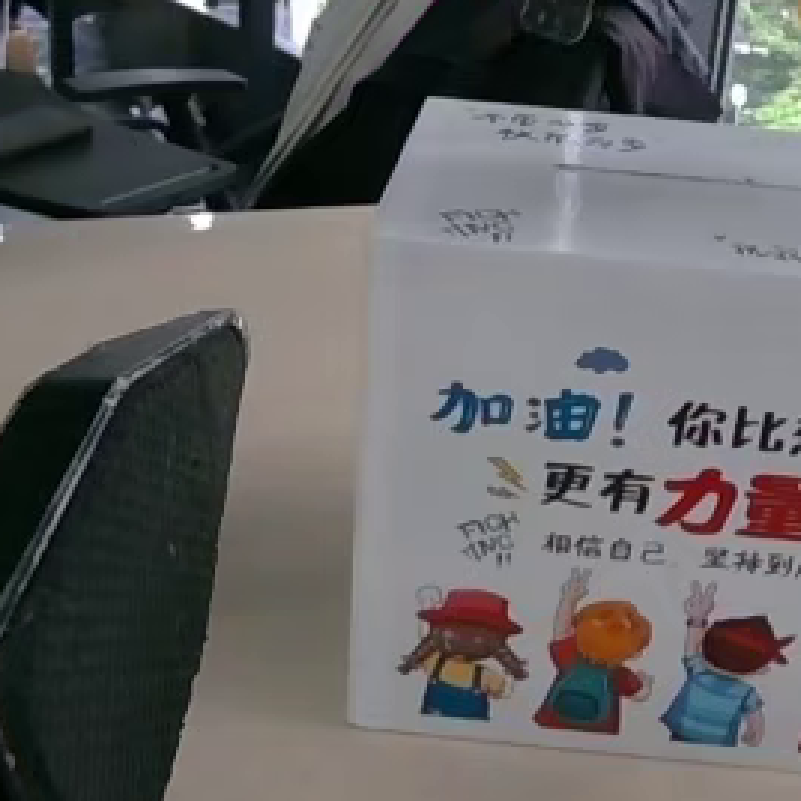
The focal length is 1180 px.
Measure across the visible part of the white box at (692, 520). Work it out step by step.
True span: about 18.0 cm
Edges: (668, 758), (733, 125)
Span in pixels = sqrt((733 - 668)^2 + (758 - 125)^2) = 636 px
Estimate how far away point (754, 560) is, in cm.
27.7
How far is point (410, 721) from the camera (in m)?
0.303
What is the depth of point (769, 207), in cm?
29.8
